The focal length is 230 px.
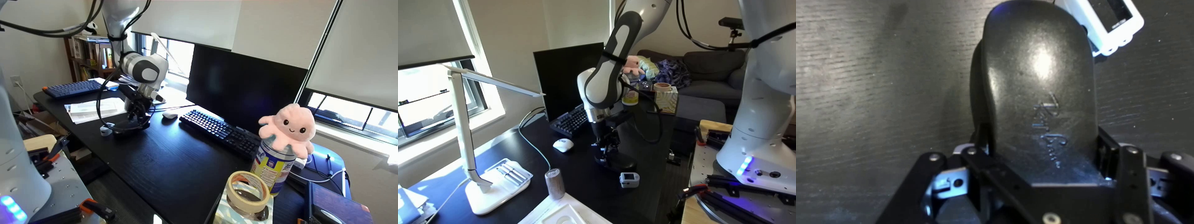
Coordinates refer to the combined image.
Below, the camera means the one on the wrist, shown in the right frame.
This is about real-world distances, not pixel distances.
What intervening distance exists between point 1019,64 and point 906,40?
0.293 feet

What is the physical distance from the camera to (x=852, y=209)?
164 mm

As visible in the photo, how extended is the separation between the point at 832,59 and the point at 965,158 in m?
0.13

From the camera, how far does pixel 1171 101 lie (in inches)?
7.79

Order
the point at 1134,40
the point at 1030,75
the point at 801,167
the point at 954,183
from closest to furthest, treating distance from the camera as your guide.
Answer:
the point at 954,183
the point at 1030,75
the point at 801,167
the point at 1134,40

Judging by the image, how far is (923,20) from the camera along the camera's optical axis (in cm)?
17.1

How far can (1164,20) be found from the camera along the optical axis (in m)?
0.20

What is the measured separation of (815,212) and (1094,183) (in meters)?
0.19

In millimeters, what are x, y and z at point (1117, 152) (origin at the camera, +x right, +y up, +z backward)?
(67, -22, -126)

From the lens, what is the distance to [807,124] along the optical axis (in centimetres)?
16.1

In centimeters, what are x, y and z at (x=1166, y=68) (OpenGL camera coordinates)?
(14.7, 3.8, -19.7)

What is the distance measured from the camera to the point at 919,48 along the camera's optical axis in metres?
0.17

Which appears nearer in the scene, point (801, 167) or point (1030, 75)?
point (1030, 75)

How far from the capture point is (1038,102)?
139 millimetres

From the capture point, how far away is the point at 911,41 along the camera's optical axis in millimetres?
170

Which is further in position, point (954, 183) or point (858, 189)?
point (858, 189)
